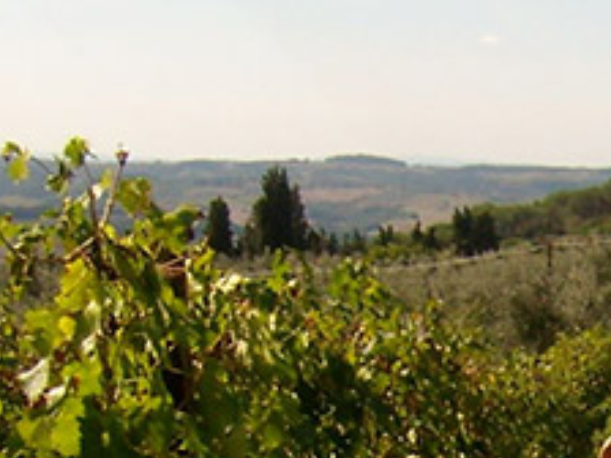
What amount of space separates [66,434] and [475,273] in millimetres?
37280

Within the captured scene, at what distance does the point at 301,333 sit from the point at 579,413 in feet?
34.1

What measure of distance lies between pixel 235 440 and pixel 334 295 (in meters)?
3.36

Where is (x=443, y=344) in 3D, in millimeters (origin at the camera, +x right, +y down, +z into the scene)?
(672, 568, 8551)

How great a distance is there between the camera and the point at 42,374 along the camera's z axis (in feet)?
11.2

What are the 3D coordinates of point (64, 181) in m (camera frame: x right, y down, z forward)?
(-0.51, -0.10, 3.96)

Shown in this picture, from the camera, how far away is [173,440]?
12.4 feet

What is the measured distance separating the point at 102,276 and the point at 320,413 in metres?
1.83

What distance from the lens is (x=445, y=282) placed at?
4064 cm

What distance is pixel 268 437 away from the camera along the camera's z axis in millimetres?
4278

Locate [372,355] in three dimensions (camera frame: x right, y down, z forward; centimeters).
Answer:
(26, 49, 679)

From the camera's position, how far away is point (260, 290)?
4.63 meters

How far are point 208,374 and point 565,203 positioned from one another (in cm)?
7627

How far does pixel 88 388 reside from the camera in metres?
3.42

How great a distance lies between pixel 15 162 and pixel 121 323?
1.87ft

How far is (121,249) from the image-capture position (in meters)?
3.74

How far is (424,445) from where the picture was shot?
739 centimetres

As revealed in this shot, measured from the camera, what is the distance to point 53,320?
3.58 m
